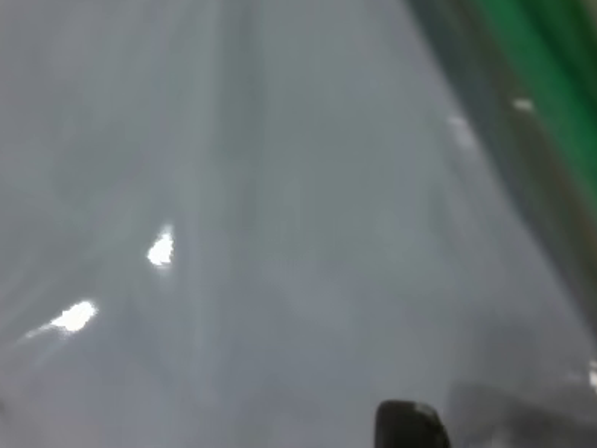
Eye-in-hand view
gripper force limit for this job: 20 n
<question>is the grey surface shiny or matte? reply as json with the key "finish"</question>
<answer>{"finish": "shiny"}</answer>
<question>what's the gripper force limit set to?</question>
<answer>20 n</answer>
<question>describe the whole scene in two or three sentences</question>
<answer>most of the view is a smooth grey surface that looks like plastic, with a few bright glints of light on it. a darker band runs diagonally down the right side, with green beyond it at the top. a dark tip, probably part of the gripper, pokes in at the bottom, and the whole image is out of focus.</answer>
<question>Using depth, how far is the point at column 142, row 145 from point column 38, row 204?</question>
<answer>0.040 m</answer>
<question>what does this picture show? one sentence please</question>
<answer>a blurry close-up of a shiny grey, plastic-looking surface with something green in the top right corner and a dark tip at the bottom edge.</answer>
